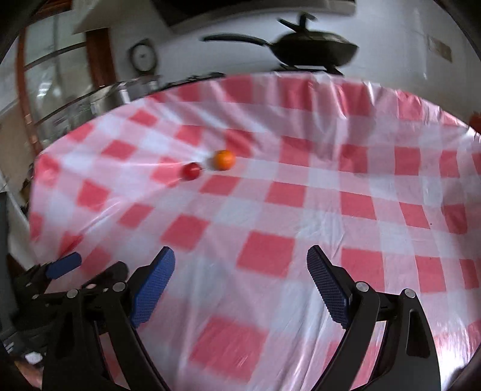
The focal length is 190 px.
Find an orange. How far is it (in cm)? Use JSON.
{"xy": [224, 160], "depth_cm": 33.9}
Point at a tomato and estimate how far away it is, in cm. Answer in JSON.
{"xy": [191, 170], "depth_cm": 33.0}
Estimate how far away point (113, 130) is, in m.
0.29
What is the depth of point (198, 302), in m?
0.16
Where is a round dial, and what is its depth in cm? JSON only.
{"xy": [144, 57], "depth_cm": 79.7}
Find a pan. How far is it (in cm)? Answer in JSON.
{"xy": [313, 50], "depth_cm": 35.4}
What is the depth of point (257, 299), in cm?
16.1
